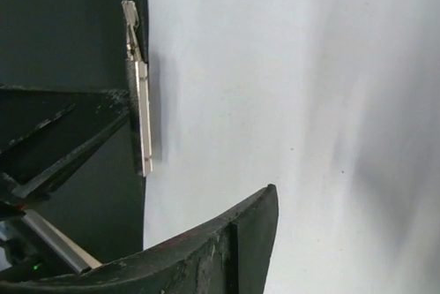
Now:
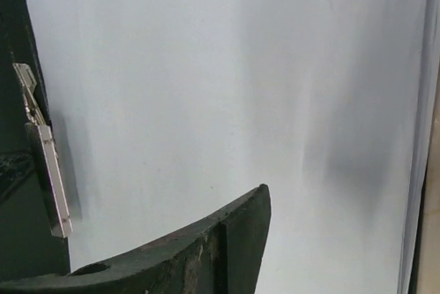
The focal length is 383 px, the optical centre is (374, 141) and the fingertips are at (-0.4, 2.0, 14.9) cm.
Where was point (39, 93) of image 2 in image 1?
[141, 31]
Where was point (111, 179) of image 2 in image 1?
[193, 124]
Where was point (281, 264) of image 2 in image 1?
[343, 244]
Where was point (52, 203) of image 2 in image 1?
[138, 141]
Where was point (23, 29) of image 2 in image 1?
out of view
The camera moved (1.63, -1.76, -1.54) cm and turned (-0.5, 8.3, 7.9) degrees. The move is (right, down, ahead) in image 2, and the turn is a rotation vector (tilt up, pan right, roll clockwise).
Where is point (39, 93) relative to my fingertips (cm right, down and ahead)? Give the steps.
Match in image 1: (141, 31)
Lens distortion: small
With the camera's turn undone = (141, 31) rotated by (0.5, -8.3, -7.9) degrees = (41, 56)
Shift in y = 56 - 93 = -37 px
Pixels from centre = 56 - 141 = -85 px
Depth = (focal length · move down - pixels from centre · move ahead) / shift = (383 · (-1.76) - (-85) · (-1.54)) / (-37) = (-674.08 - 130.9) / (-37) = -804.98 / (-37) = 21.8 cm
Right of the camera ≈ -19.4 cm
Down from the camera ≈ -2.8 cm
Offset = (right, down, depth) - fingertips = (-19.4, -2.8, 21.8) - (-0.4, 2.0, 14.9) = (-19.0, -4.8, 6.9) cm
Between the fingers? no
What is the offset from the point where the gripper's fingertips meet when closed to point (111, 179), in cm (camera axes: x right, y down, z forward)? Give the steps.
Match in image 1: (193, 124)
Lens distortion: small
With the camera's turn undone = (193, 124) rotated by (0.5, -8.3, -7.9) degrees = (119, 150)
Shift in y = 150 - 179 = -29 px
Pixels from centre = 150 - 141 = 9 px
Depth = (focal length · move down - pixels from centre · move ahead) / shift = (383 · (-1.76) - 9 · (-1.54)) / (-29) = (-674.08 - (-13.86)) / (-29) = -660.22 / (-29) = 22.8 cm
Right of the camera ≈ -15.9 cm
Down from the camera ≈ 2.3 cm
Offset = (right, down, depth) - fingertips = (-15.9, 2.3, 22.8) - (-0.4, 2.0, 14.9) = (-15.5, 0.3, 7.9) cm
Between the fingers? no
